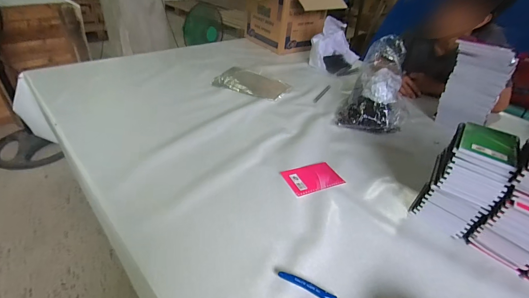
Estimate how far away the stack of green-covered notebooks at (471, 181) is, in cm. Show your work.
Opposite edges: (497, 130), (442, 232)
True span ≈ 22.6 cm
Span in pixels = √((497 − 442)² + (232 − 130)²) = 116 px
Focal length ≈ 280 px
Depth = focal length × true span ÷ span in pixels = 280 × 22.6 ÷ 116 = 54.6 cm
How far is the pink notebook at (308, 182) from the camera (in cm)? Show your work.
Opposite edges: (280, 172), (345, 182)
True span ≈ 15.0 cm
Span in pixels = √((345 − 280)² + (182 − 172)²) = 66 px
Depth = focal length × true span ÷ span in pixels = 280 × 15.0 ÷ 66 = 63.6 cm
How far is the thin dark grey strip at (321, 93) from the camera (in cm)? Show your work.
Opposite edges: (330, 85), (313, 102)
True span ≈ 8.9 cm
Span in pixels = √((330 − 313)² + (102 − 85)²) = 24 px
Depth = focal length × true span ÷ span in pixels = 280 × 8.9 ÷ 24 = 103.8 cm
